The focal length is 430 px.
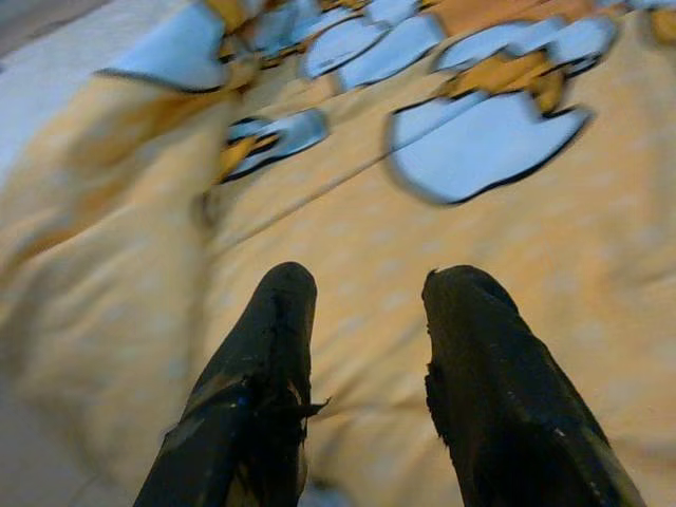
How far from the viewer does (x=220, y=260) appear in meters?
0.27

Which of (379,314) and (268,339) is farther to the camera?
(379,314)

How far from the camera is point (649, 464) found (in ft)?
0.47

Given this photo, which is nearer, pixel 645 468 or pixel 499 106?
pixel 645 468

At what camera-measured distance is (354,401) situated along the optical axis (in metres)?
0.19

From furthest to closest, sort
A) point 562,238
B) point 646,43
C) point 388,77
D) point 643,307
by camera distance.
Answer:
point 388,77
point 646,43
point 562,238
point 643,307

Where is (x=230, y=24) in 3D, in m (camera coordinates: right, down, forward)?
(-0.096, -0.197, 0.377)

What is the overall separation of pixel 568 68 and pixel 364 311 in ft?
0.79

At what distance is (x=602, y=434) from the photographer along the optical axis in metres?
0.06

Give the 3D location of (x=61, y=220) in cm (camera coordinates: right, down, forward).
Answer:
(-17.2, -1.7, 26.3)

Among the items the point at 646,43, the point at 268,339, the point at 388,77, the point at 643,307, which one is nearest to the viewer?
the point at 268,339

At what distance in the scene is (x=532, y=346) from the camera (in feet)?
0.23

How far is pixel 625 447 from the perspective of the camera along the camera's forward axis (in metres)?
0.15

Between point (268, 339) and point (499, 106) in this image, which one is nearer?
point (268, 339)

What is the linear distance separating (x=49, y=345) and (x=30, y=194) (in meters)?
0.09

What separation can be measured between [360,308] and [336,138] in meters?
0.17

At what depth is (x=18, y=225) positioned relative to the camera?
0.863 feet

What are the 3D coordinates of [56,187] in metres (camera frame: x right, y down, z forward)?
(-0.176, -0.038, 0.264)

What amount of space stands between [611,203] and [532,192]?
0.125 ft

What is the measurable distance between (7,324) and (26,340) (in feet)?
0.05

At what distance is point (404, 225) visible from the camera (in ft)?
0.82

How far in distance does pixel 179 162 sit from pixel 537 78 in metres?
0.27

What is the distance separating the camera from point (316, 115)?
14.12 inches
